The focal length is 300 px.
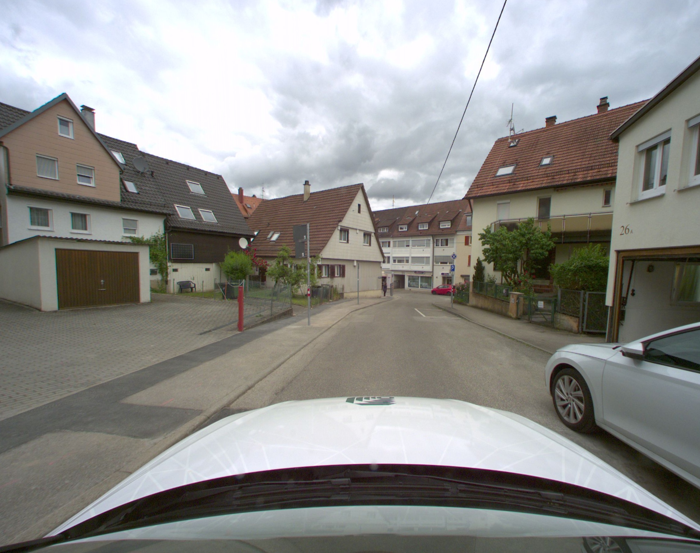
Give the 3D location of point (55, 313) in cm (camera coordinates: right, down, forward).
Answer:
(-979, 125, 1042)

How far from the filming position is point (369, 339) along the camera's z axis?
828cm

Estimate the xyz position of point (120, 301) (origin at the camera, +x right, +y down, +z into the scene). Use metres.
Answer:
(-9.18, 1.02, 12.42)

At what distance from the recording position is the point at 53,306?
35.0 ft

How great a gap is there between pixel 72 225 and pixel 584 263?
24240 mm

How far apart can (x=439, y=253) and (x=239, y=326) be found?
41174mm

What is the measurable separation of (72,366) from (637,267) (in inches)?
511

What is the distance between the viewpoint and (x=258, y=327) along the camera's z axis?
9666 mm

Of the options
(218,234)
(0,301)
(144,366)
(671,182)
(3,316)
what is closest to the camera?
(144,366)

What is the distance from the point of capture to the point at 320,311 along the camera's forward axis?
15.6 metres

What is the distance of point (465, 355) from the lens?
6.38 meters

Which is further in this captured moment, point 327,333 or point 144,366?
point 327,333

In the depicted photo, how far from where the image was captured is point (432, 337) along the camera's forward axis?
336 inches

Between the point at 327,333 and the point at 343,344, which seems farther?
the point at 327,333

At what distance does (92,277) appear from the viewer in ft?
38.2

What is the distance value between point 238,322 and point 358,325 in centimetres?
449

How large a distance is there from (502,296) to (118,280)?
17.7 metres

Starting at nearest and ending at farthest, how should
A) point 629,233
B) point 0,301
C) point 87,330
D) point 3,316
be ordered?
point 629,233 → point 87,330 → point 3,316 → point 0,301

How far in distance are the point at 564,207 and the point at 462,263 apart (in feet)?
88.7

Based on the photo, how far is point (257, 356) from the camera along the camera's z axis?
6163mm

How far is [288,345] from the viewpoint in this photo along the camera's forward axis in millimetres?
7361

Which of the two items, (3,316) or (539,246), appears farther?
(539,246)

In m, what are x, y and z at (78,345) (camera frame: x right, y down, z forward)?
(-5.96, 1.51, 6.82)
